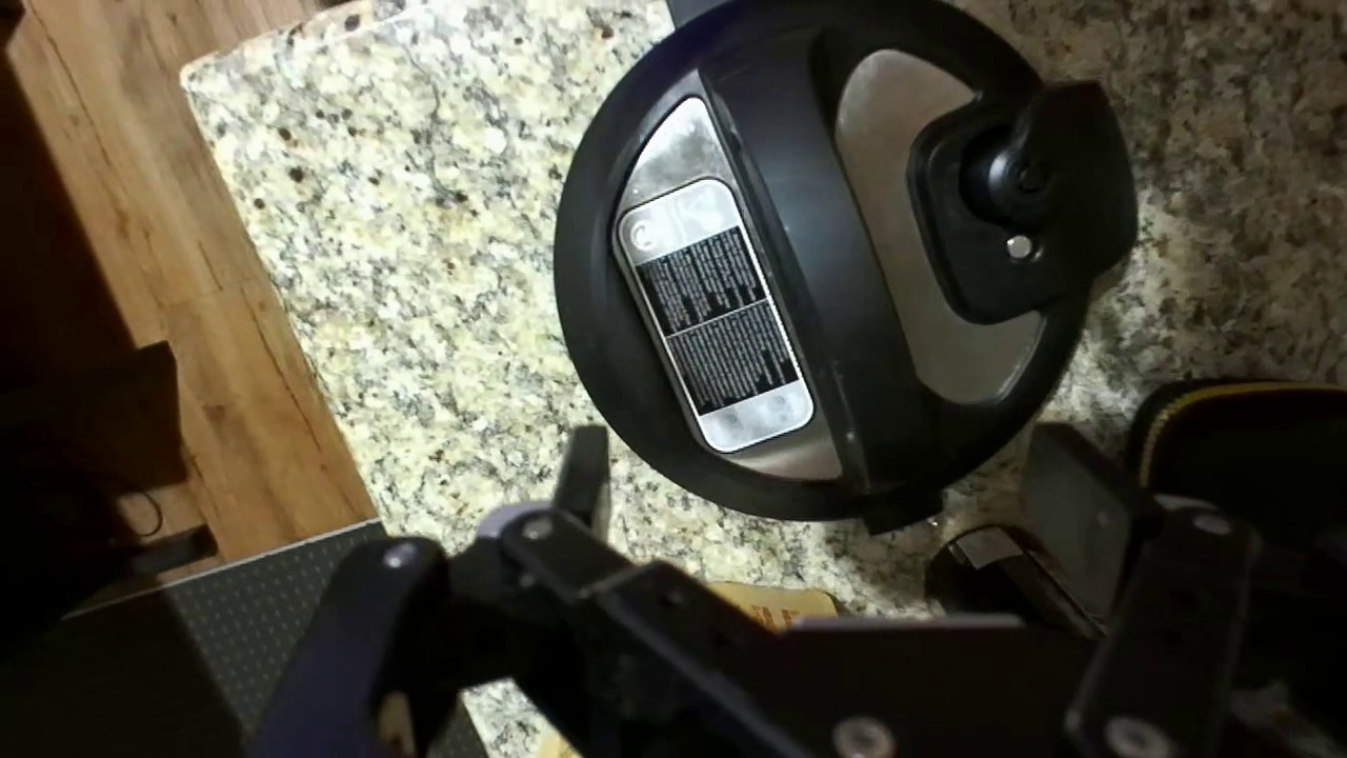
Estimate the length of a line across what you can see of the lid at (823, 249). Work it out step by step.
Real size ≈ 21.6 cm
Opposite edges: (590, 124), (1060, 377)
Size in pixels = √((1060 − 590)² + (377 − 124)²) = 534 px
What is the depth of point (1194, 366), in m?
0.362
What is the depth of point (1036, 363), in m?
0.314
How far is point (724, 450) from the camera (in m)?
0.323
